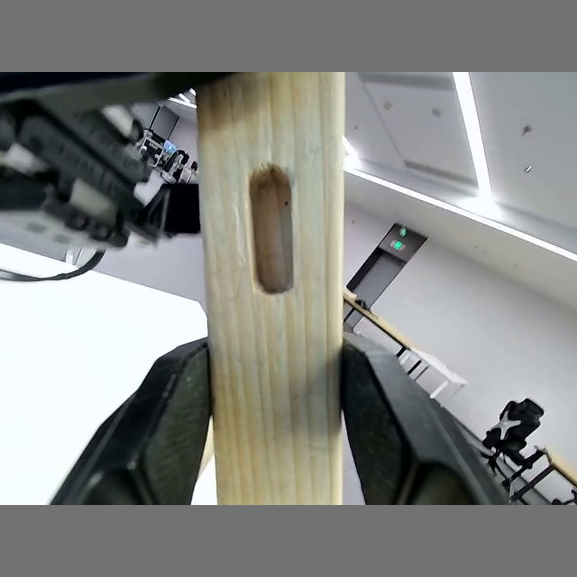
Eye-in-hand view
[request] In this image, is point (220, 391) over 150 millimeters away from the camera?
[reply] nope
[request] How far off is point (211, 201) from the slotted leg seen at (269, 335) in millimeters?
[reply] around 42 millimeters
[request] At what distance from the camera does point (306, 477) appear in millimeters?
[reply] around 86 millimeters
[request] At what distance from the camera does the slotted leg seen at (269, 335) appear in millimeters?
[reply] around 80 millimeters
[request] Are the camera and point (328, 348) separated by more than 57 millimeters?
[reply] yep
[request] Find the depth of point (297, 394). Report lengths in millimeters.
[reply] around 82 millimeters
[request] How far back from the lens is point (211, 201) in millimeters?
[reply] around 79 millimeters
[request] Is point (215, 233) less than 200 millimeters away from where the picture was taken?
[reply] yep
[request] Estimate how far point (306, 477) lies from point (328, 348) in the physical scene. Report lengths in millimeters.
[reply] around 42 millimeters
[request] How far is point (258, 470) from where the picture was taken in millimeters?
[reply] around 87 millimeters
